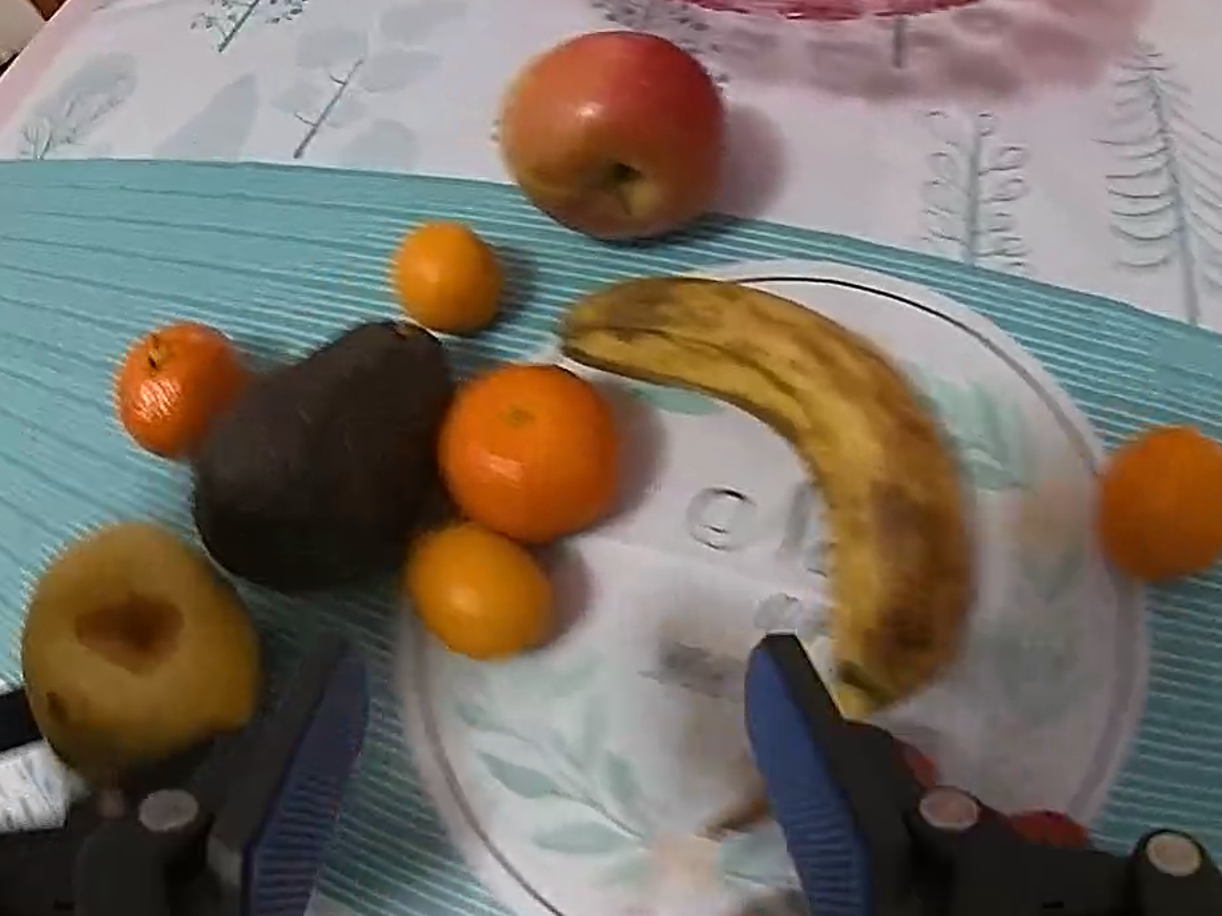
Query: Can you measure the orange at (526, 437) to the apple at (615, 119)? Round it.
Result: 3 inches
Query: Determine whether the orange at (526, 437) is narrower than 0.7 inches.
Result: No
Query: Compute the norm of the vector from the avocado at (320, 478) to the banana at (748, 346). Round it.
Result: 4 inches
